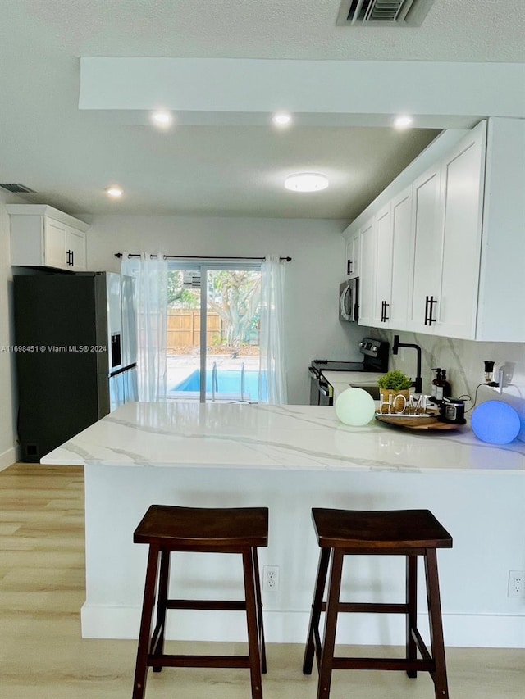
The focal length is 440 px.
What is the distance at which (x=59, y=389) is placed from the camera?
4016mm

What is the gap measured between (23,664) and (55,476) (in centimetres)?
216

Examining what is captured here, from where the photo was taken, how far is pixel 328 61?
1.73 metres

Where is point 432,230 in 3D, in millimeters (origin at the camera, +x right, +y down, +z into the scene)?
(880, -615, 2256)

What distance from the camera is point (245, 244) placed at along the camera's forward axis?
4.66 m

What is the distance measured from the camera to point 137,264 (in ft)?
15.2

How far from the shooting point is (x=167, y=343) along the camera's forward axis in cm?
474

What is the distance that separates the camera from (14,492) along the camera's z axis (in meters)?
3.46

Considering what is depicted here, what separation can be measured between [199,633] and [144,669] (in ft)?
1.78

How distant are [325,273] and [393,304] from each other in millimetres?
1904

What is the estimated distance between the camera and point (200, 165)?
301 cm

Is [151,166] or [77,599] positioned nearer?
[77,599]

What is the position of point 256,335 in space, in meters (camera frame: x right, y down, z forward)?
(-0.07, -0.15, 4.78)

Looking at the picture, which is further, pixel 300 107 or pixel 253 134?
pixel 253 134

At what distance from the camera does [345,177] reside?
319 cm

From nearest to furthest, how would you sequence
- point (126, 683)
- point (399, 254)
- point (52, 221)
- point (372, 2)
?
1. point (372, 2)
2. point (126, 683)
3. point (399, 254)
4. point (52, 221)

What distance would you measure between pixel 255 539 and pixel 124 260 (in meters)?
3.79

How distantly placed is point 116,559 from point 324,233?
12.2ft

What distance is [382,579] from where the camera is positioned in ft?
6.35

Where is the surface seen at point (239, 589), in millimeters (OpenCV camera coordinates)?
(-101, 1075, 1953)

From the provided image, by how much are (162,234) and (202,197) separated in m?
0.96

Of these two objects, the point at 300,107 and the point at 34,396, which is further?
the point at 34,396

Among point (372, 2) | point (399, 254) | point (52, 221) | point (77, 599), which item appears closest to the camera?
point (372, 2)
